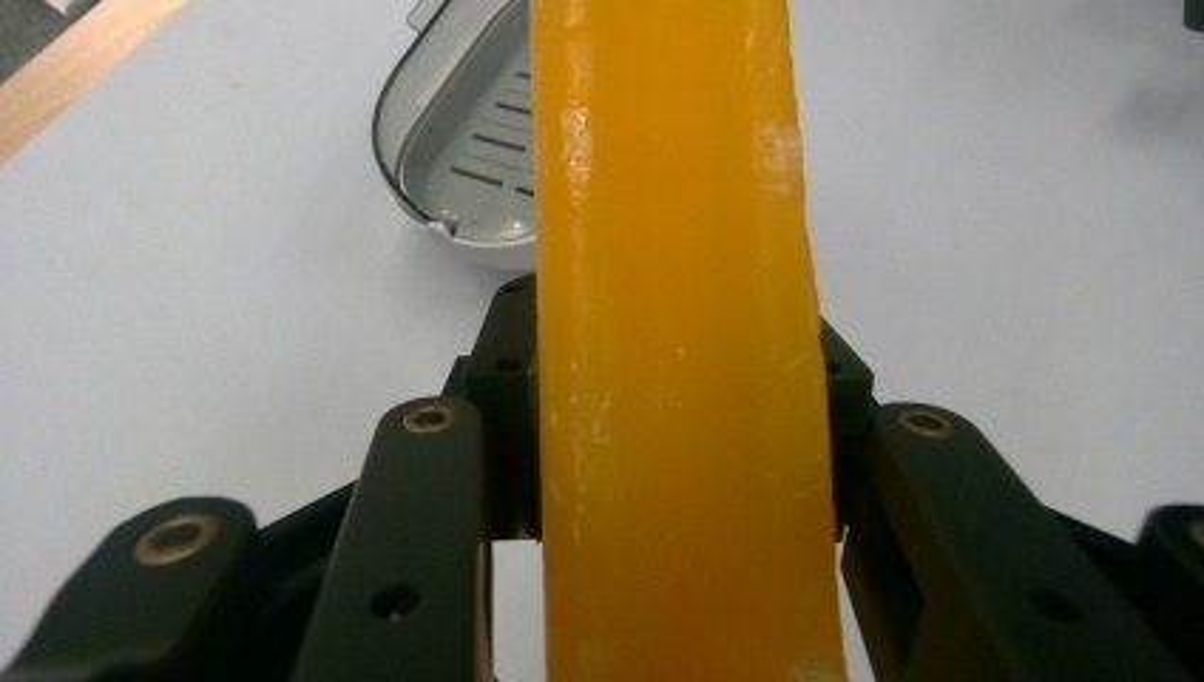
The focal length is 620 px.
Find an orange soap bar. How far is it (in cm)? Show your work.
Location: (682, 404)
Opposite edges: (539, 345), (815, 335)
Apparent size = √((815 - 539)² + (345 - 335)²) = 276 px
True size ≈ 3.3 cm
Depth = focal length · true size / apparent size = 620 · 3.3 / 276 = 7.4 cm
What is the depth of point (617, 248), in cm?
7.5
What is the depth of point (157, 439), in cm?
23.2
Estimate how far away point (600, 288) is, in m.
0.07
